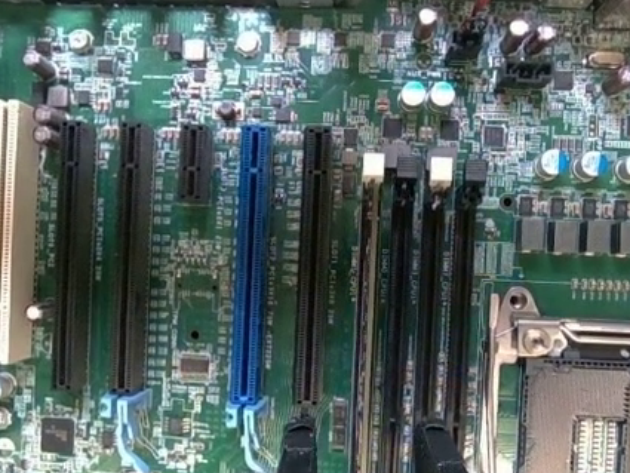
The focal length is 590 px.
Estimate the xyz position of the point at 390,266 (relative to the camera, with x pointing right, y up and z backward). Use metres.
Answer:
(0.025, -0.010, -0.192)

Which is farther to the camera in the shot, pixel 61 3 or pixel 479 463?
pixel 61 3

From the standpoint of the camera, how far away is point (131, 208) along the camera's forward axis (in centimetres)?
19.4

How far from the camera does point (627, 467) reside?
0.184 meters

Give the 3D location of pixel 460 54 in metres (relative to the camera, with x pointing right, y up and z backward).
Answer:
(0.047, 0.058, -0.191)

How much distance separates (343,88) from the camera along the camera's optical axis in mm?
200

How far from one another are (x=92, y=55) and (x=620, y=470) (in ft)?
0.743

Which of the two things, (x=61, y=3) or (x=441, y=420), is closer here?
(x=441, y=420)

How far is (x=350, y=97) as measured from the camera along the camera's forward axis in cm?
20.0

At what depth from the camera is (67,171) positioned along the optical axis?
0.635 feet

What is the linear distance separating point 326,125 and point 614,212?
0.326 ft

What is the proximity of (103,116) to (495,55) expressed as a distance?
135 mm

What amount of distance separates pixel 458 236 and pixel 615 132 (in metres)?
0.063

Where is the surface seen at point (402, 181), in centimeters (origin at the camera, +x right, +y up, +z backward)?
(2.7, 1.7, -18.1)

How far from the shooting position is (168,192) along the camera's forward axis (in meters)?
0.202

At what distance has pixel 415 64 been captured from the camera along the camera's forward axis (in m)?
0.199

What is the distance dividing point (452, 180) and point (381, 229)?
2.8cm

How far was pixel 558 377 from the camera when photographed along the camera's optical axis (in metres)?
0.187

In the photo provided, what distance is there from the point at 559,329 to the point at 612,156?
0.197 feet

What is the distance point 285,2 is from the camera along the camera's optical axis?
0.659 ft
